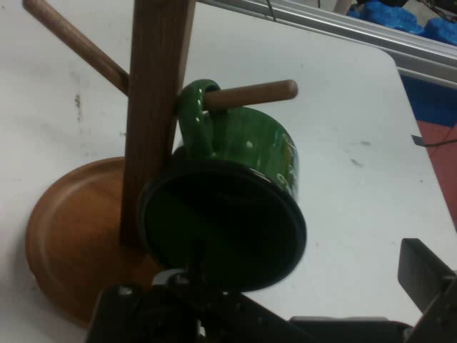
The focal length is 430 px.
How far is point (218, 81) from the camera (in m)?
0.51
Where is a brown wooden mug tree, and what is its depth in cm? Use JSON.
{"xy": [83, 246], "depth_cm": 29.8}
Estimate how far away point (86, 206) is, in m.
0.32
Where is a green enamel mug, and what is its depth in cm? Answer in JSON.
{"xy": [224, 196], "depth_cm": 27.6}
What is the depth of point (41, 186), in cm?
34.6
